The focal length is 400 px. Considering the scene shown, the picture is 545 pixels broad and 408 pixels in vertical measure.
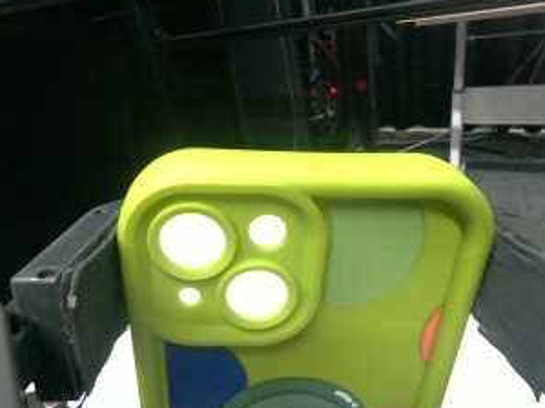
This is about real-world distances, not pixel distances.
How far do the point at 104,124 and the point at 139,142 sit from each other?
0.184 m

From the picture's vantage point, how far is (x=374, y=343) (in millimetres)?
90

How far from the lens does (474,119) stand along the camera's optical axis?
1.616 m

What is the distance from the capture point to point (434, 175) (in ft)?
0.252

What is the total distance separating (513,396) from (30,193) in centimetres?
120.9

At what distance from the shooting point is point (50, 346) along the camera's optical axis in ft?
0.219

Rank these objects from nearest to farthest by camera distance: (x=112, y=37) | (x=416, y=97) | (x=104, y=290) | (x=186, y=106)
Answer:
(x=104, y=290), (x=112, y=37), (x=186, y=106), (x=416, y=97)

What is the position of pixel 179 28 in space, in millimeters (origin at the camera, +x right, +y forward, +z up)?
(-333, 1393, 630)

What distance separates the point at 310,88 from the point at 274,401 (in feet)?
6.531

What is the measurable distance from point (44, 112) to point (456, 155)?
5.052 feet

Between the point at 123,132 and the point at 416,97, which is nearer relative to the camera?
the point at 123,132

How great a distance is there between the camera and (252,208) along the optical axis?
0.076 m

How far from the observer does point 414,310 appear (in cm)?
8.7

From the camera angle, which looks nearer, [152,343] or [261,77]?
[152,343]

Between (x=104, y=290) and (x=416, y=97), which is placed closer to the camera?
(x=104, y=290)

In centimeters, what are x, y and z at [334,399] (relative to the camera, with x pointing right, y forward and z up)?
(1.5, 9.4, -4.6)

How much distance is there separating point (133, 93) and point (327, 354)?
5.038 ft

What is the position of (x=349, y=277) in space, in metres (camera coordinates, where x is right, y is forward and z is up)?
(0.016, 0.084, -0.015)

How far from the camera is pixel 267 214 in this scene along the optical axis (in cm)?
7.7

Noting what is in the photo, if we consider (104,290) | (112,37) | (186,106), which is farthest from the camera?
(186,106)

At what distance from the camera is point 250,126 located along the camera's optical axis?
1.591 metres

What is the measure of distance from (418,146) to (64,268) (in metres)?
2.164

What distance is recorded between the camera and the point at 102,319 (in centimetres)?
7.5
